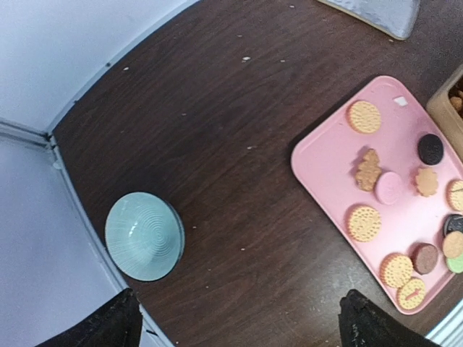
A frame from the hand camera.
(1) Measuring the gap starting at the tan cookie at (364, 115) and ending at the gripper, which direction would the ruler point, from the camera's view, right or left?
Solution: Left
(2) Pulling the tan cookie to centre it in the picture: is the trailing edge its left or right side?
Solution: Right
